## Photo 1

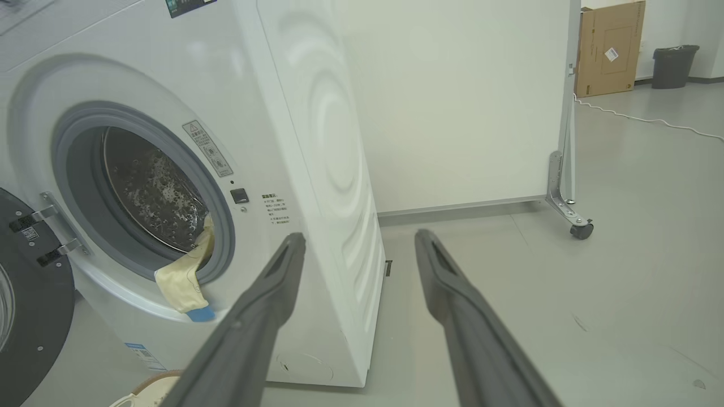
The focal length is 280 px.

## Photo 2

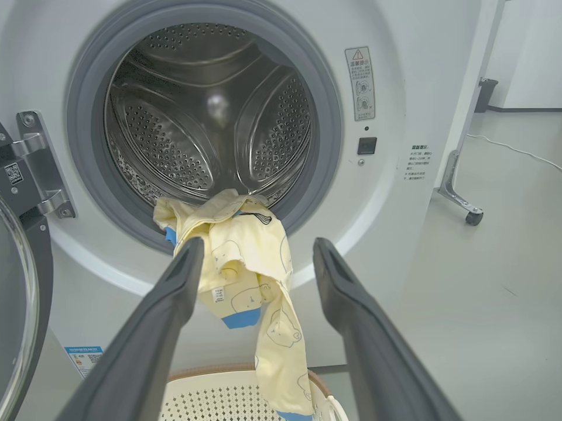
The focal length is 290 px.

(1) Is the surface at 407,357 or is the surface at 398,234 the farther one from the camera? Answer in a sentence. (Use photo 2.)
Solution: Of the pair the surface at 407,357 and the surface at 398,234, the one farther out is the surface at 398,234.
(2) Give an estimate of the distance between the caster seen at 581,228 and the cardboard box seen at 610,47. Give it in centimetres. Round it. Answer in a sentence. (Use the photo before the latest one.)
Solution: From the caster seen at 581,228 to the cardboard box seen at 610,47 it is 190 centimetres.
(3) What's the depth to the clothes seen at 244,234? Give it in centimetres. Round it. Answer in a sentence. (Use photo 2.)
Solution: The clothes seen at 244,234 appears at a camera distance of 42 centimetres.
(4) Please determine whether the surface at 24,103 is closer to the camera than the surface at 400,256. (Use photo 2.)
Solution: yes
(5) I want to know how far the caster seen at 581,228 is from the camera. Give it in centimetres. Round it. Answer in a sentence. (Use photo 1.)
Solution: The caster seen at 581,228 has a depth from the camera of 84 centimetres.
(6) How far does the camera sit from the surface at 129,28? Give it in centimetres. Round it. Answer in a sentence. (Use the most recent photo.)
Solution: The surface at 129,28 appears at a camera distance of 27 centimetres.
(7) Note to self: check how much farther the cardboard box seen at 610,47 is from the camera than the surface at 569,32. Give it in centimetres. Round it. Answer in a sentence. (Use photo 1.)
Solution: The cardboard box seen at 610,47 is more remote from the camera than the surface at 569,32 by 105 centimetres.
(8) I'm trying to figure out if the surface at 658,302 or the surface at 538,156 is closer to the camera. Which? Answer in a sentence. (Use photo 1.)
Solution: Checking the surface at 658,302 against the surface at 538,156, the one with less depth is the surface at 658,302.
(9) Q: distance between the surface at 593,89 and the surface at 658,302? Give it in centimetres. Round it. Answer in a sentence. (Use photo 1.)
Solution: Measured in 3D, the distance from the surface at 593,89 to the surface at 658,302 is 190 centimetres.
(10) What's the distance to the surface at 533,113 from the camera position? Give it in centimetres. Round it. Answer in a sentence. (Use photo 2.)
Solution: The estimated depth of the surface at 533,113 from the camera is 260 centimetres.
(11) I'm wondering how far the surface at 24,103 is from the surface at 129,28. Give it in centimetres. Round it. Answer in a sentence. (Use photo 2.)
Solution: The surface at 24,103 lies at a distance from the surface at 129,28 of about 15 centimetres.
